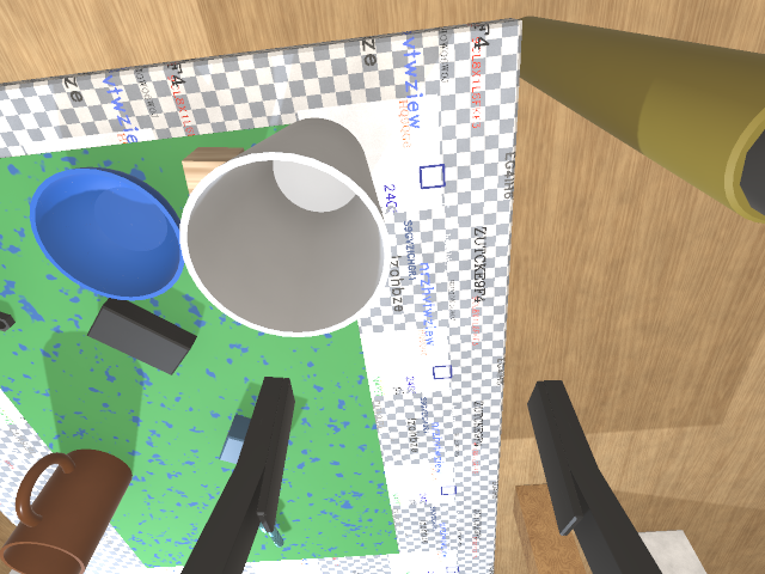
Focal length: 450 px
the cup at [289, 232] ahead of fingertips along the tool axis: 14 cm
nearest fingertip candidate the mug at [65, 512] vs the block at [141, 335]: the block
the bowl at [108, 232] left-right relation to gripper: left
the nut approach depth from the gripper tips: 15 cm
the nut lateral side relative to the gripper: left
